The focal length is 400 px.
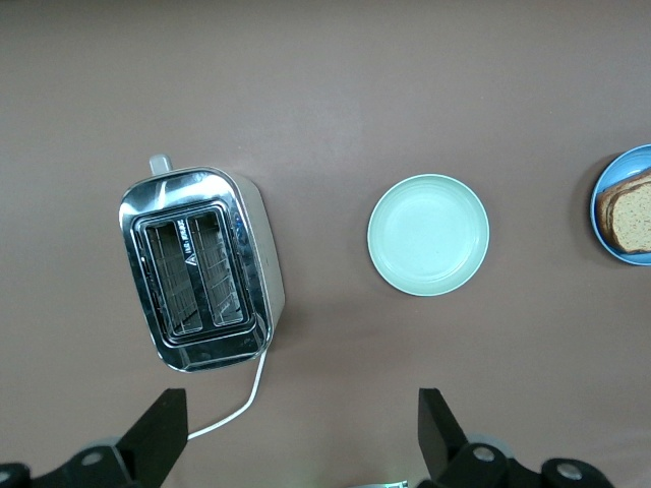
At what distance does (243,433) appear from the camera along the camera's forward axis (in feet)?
2.288

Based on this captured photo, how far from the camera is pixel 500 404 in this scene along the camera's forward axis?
69.9 cm

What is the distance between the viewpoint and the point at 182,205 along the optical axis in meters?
0.464

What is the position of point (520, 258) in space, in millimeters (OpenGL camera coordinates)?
(326, -17, -668)

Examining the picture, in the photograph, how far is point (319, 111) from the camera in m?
0.634

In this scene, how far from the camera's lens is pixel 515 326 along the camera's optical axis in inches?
26.85

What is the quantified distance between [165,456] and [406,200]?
567 millimetres

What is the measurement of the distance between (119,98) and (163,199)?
28.3 centimetres

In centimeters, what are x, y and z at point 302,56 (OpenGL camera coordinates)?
(-4.1, 30.5, -62.3)

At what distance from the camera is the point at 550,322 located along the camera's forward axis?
0.682 meters

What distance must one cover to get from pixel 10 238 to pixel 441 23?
30.96 inches

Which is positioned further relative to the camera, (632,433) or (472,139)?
(632,433)

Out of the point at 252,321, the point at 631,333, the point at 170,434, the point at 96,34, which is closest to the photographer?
the point at 170,434

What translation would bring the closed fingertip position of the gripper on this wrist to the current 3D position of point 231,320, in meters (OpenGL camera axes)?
(-0.110, -0.027, -0.321)

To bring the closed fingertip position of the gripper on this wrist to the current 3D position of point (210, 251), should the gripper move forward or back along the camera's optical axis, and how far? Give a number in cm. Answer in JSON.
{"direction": "forward", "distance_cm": 34.3}

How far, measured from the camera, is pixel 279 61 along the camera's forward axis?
62.3 centimetres

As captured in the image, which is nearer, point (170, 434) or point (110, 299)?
point (170, 434)

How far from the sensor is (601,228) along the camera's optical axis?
0.647 meters

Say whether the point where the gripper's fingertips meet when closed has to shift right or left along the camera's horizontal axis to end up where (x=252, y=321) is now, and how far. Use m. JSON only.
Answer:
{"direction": "left", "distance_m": 0.083}

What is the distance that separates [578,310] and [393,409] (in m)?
0.366

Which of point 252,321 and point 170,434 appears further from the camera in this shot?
point 252,321

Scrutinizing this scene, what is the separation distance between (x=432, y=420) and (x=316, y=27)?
2.095 ft

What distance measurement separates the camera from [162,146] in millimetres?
637

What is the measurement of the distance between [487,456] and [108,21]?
76.0cm

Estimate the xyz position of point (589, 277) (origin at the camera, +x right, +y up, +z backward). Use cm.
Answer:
(44.9, -4.9, -67.4)

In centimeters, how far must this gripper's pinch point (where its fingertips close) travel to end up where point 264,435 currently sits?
60.8

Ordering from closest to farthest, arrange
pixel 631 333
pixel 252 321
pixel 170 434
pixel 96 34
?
1. pixel 170 434
2. pixel 252 321
3. pixel 96 34
4. pixel 631 333
